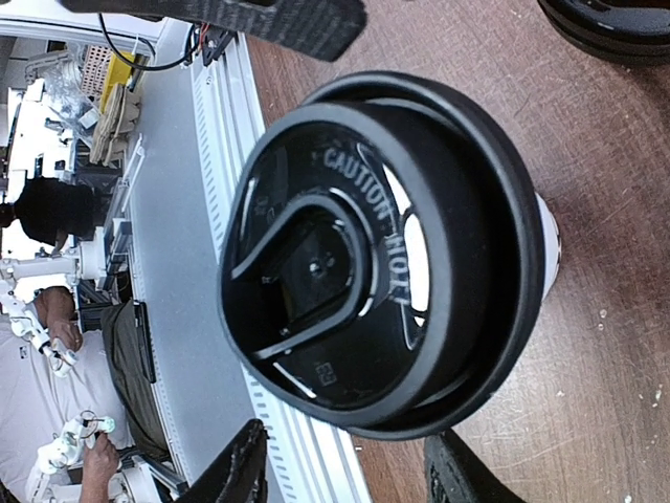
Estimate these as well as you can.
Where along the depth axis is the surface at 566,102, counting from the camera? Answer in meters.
About 0.134 meters.
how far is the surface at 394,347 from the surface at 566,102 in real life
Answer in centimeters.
The distance is about 14.9 centimeters.
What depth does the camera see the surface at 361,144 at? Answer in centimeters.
It's 6.1 centimeters away.
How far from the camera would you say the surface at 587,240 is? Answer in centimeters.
The depth is 13.2 centimeters.
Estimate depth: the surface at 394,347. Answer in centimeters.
Maybe 6.1 centimeters.
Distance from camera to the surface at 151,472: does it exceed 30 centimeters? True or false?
true
